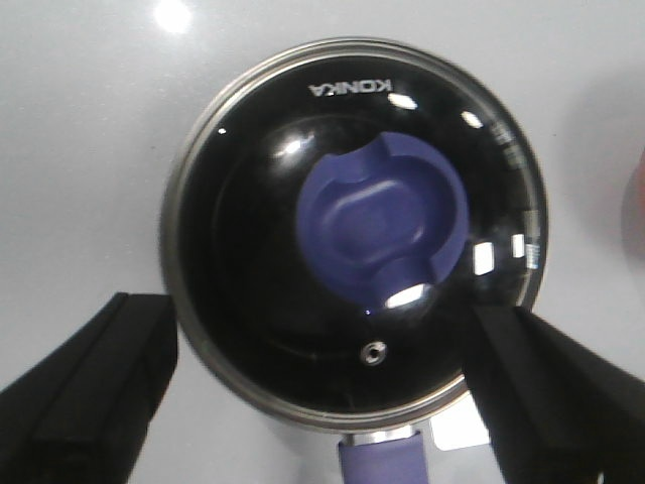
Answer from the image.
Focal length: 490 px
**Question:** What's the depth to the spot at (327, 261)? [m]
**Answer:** 0.169

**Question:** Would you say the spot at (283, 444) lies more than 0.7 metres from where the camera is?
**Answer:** no

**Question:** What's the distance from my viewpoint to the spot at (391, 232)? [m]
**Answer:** 0.176

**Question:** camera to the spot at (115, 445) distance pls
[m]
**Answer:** 0.076

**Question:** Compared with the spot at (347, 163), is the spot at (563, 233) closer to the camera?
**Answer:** no

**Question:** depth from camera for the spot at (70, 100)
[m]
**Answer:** 0.299

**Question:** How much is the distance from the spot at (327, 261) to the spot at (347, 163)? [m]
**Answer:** 0.035

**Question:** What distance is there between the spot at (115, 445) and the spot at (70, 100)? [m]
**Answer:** 0.274

